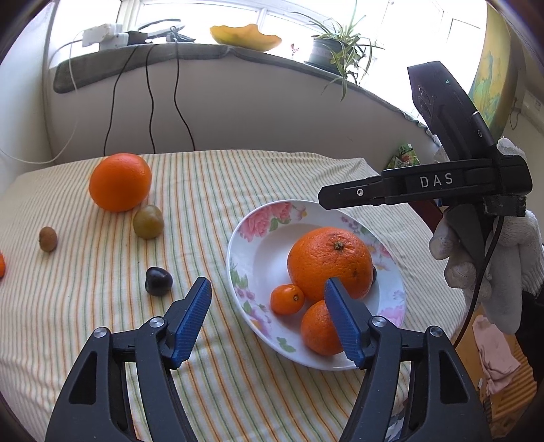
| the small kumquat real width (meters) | 0.027 |
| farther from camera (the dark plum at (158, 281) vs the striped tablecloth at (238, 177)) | striped tablecloth |
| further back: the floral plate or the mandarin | floral plate |
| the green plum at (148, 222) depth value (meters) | 0.171 |
